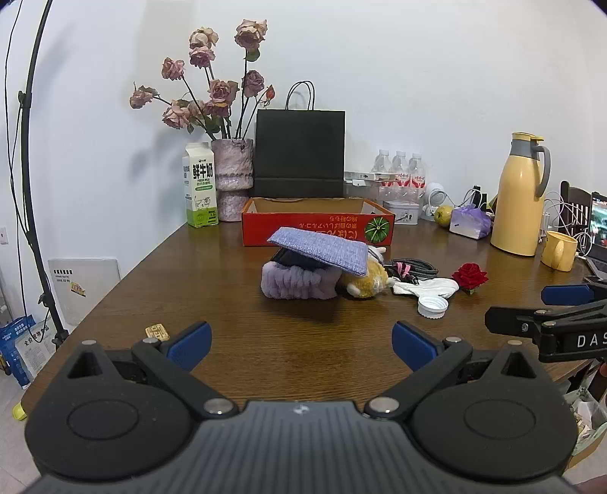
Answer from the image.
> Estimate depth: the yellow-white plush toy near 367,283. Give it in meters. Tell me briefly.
Roughly 0.358 metres.
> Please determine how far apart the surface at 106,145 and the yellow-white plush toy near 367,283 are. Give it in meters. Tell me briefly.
roughly 0.991 metres
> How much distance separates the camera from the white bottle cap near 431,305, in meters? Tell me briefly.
Roughly 0.328 metres.
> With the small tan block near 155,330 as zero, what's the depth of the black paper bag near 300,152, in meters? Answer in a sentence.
The gap is 0.484 metres.
